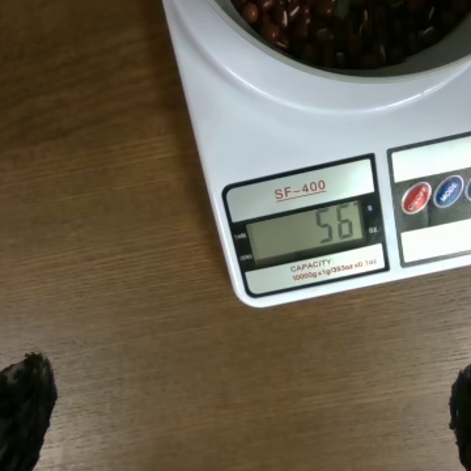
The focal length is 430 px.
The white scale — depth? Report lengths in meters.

0.186

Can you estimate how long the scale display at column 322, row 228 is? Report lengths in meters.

0.052

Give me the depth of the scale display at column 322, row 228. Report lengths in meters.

0.194

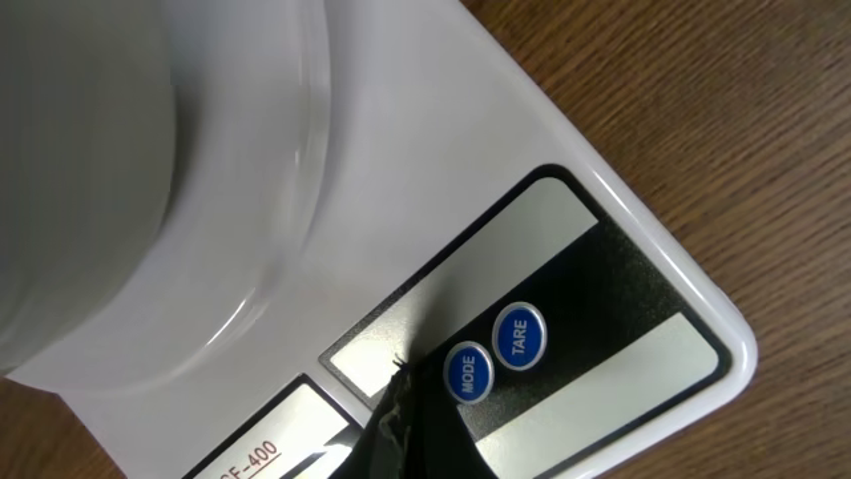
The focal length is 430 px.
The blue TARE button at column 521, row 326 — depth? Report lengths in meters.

0.088

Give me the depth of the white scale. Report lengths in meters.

0.108

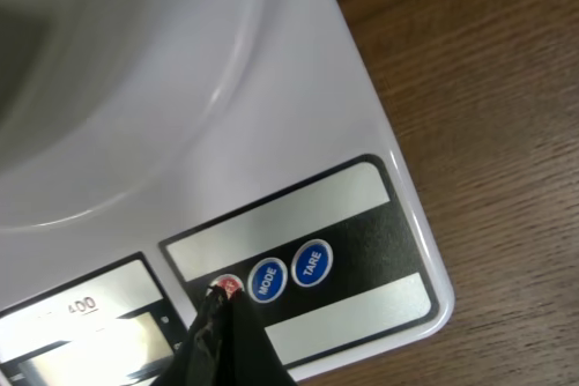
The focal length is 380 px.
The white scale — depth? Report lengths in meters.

0.107

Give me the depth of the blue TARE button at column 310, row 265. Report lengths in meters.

0.110

